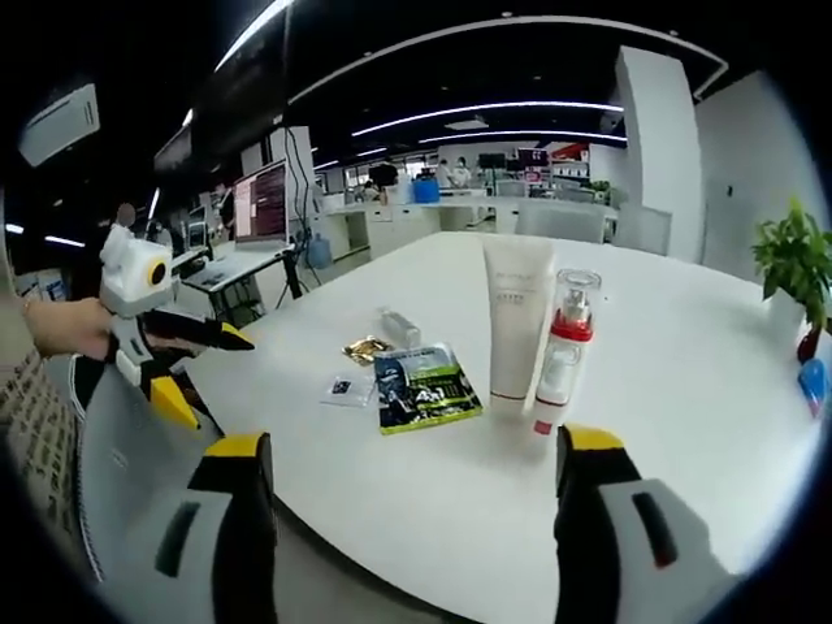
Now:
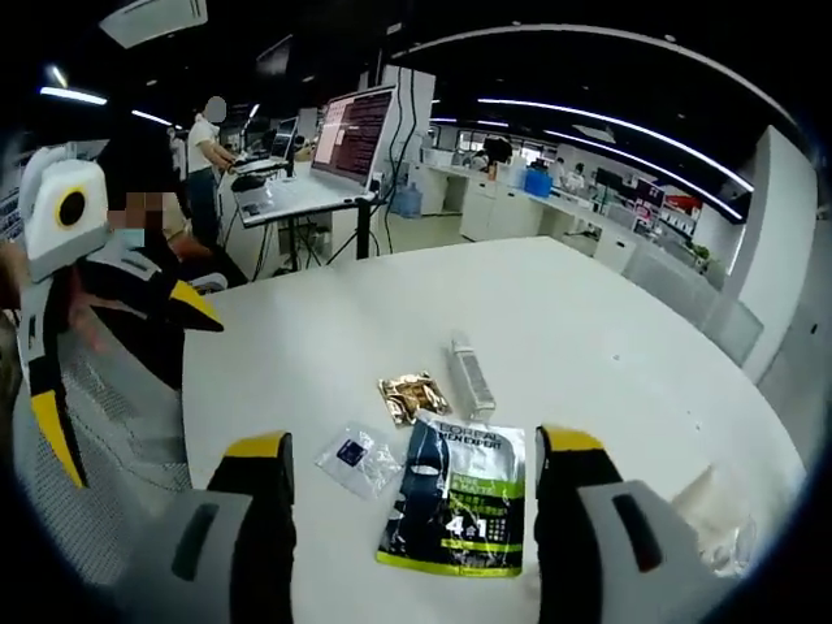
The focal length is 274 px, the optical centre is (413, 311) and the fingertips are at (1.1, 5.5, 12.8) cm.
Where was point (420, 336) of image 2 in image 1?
[358, 321]
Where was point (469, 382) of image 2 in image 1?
[399, 326]
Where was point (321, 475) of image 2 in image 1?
[325, 406]
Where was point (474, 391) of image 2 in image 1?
[403, 327]
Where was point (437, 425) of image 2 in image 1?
[388, 355]
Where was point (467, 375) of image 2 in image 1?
[396, 323]
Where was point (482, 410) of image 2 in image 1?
[411, 335]
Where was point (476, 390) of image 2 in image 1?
[404, 328]
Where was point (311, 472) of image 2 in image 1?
[317, 408]
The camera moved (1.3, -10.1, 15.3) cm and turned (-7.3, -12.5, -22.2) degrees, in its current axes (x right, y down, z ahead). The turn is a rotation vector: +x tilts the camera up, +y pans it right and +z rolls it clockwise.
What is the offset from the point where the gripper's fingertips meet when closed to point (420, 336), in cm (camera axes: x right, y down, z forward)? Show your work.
Match in image 1: (358, 321)
Lens distortion: small
Without the rotation = (358, 321) rotated by (7.3, 12.5, 22.2) degrees = (424, 277)
Parallax in y = 277 - 336 = -59 px
Pixels from centre = 277 - 311 = -34 px
Depth = (focal length * move down - pixels from centre * move ahead) / parallax = (274 * (-10.1) - (-34) * 15.3) / (-59) = (-2767.4 - (-520.2)) / (-59) = -2247.2 / (-59) = 38.1 cm
Right of the camera = (x - centre x) * depth / focal length = (420 - 413) * 38.1 / 274 = 1.0 cm
Down from the camera = (y - centre y) * depth / focal length = (336 - 311) * 38.1 / 274 = 3.5 cm
Offset = (right, down, depth) - fingertips = (1.0, 3.5, 38.1) - (1.1, 5.5, 12.8) = (-0.1, -2.0, 25.3) cm
Between the fingers? no
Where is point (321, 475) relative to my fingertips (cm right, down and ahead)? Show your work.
Match in image 1: (325, 406)
Lens distortion: too large to triangulate
Depth: about 19.9 cm
Right of the camera: about -8.0 cm
Down from the camera: about 14.4 cm
Offset = (right, down, depth) - fingertips = (-8.0, 14.4, 19.9) - (1.1, 5.5, 12.8) = (-9.1, 8.9, 7.1) cm
Between the fingers? no
